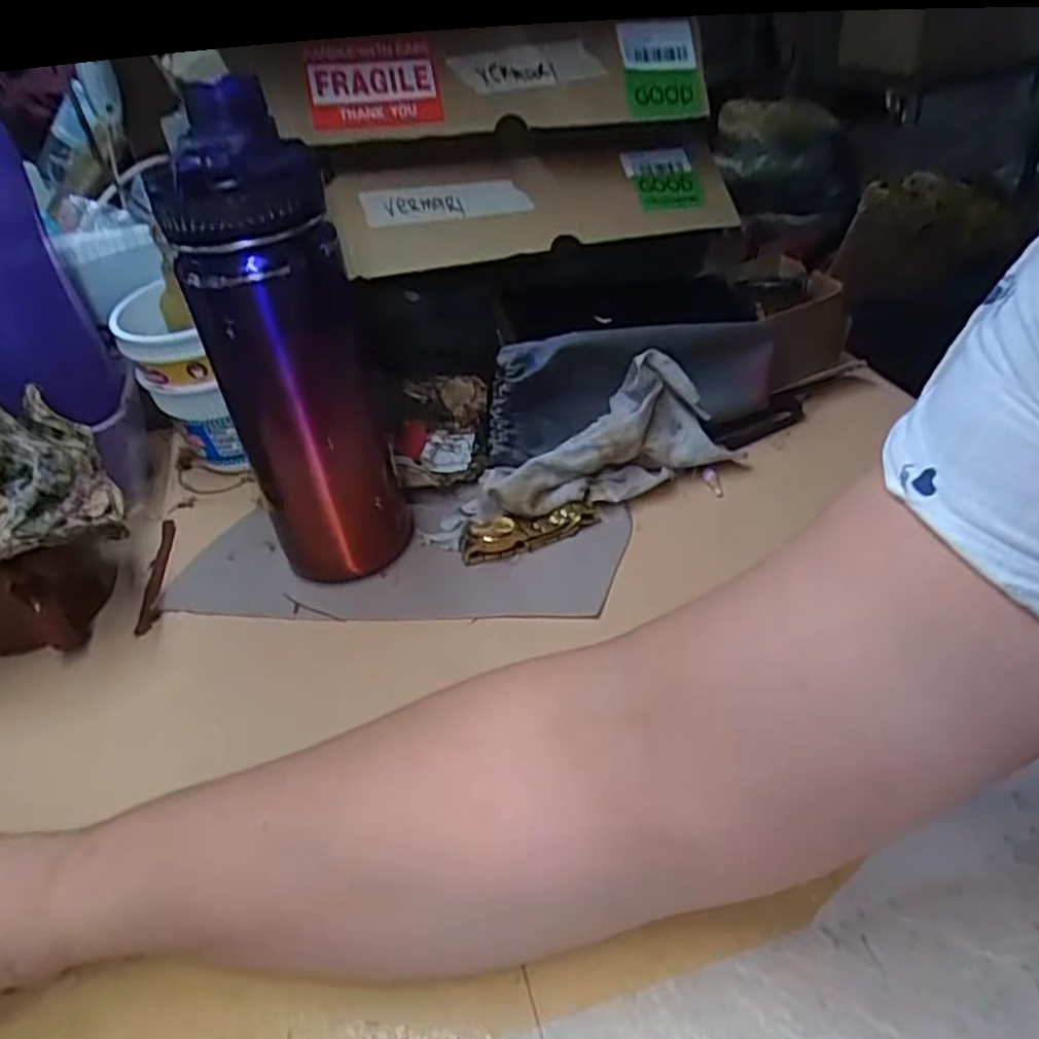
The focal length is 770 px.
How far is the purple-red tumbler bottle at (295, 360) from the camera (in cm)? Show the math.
Opposite edges: (199, 83), (365, 577)
True size ≈ 26.0 cm
Size in pixels = √((365 - 199)² + (577 - 83)²) = 521 px
Depth = focal length · true size / size in pixels = 770 · 26.0 / 521 = 38.4 cm
